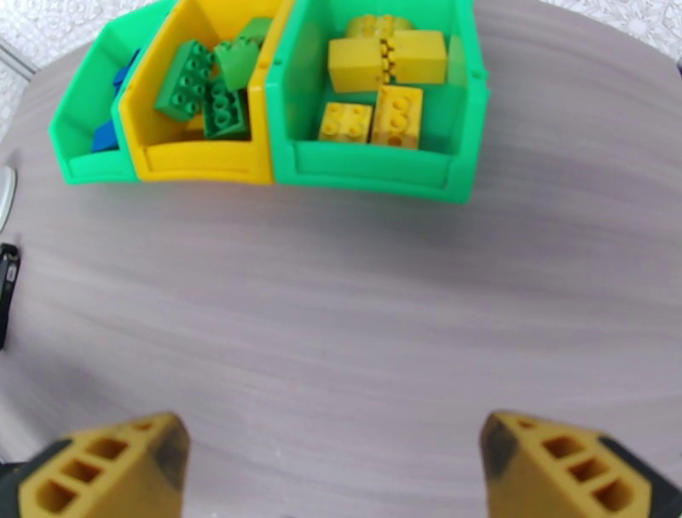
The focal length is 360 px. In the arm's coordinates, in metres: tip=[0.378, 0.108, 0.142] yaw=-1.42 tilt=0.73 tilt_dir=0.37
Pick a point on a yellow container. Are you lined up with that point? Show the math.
Yellow container: at (169, 150)
Where the gripper would land, going straight down: (381, 384)
Offset right in the picture ~ -0.139 m
Offset up in the picture ~ 0.155 m
Picture right, in the arm's axes = (cos(yaw), sin(yaw)) = (cos(-1.42), sin(-1.42)) = (0.150, -0.989)
Picture up, in the arm's axes = (-sin(yaw), cos(yaw)) = (0.989, 0.150)
Move = offset right * picture right + offset up * picture up = -0.139 * (0.150, -0.989) + 0.155 * (0.989, 0.150) = (0.132, 0.161) m
Target = tip + move = (0.378, 0.108) + (0.132, 0.161) = (0.510, 0.269) m
Length of the move = sqrt(0.132**2 + 0.161**2) = 0.208 m
Lined up (within 0.02 m)? 0.208 >= 0.02, so no
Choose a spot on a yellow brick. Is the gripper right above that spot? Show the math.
Yellow brick: at (396, 128)
Where the gripper would land, going straight down: (381, 384)
Offset right in the picture ~ 0.017 m
Offset up in the picture ~ 0.166 m
Picture right, in the arm's axes = (cos(yaw), sin(yaw)) = (cos(-1.42), sin(-1.42)) = (0.150, -0.989)
Picture up, in the arm's axes = (-sin(yaw), cos(yaw)) = (0.989, 0.150)
Move = offset right * picture right + offset up * picture up = 0.017 * (0.150, -0.989) + 0.166 * (0.989, 0.150) = (0.167, 0.008) m
Target = tip + move = (0.378, 0.108) + (0.167, 0.008) = (0.545, 0.116) m
Length of the move = sqrt(0.167**2 + 0.008**2) = 0.167 m
Lined up (within 0.02 m)? 0.167 >= 0.02, so no
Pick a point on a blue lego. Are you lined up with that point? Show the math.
Blue lego: at (105, 141)
Where the gripper would land, going straight down: (381, 384)
Offset right in the picture ~ -0.238 m
Offset up in the picture ~ 0.195 m
Picture right, in the arm's axes = (cos(yaw), sin(yaw)) = (cos(-1.42), sin(-1.42)) = (0.150, -0.989)
Picture up, in the arm's axes = (-sin(yaw), cos(yaw)) = (0.989, 0.150)
Move = offset right * picture right + offset up * picture up = -0.238 * (0.150, -0.989) + 0.195 * (0.989, 0.150) = (0.157, 0.265) m
Target = tip + move = (0.378, 0.108) + (0.157, 0.265) = (0.535, 0.373) m
Length of the move = sqrt(0.157**2 + 0.265**2) = 0.308 m
Lined up (within 0.02 m)? 0.308 >= 0.02, so no
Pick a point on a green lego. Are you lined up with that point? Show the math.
Green lego: at (181, 95)
Where the gripper would land, going straight down: (381, 384)
Offset right in the picture ~ -0.137 m
Offset up in the picture ~ 0.200 m
Picture right, in the arm's axes = (cos(yaw), sin(yaw)) = (cos(-1.42), sin(-1.42)) = (0.150, -0.989)
Picture up, in the arm's axes = (-sin(yaw), cos(yaw)) = (0.989, 0.150)
Move = offset right * picture right + offset up * picture up = -0.137 * (0.150, -0.989) + 0.200 * (0.989, 0.150) = (0.177, 0.165) m
Target = tip + move = (0.378, 0.108) + (0.177, 0.165) = (0.555, 0.273) m
Length of the move = sqrt(0.177**2 + 0.165**2) = 0.242 m
Lined up (within 0.02 m)? 0.242 >= 0.02, so no
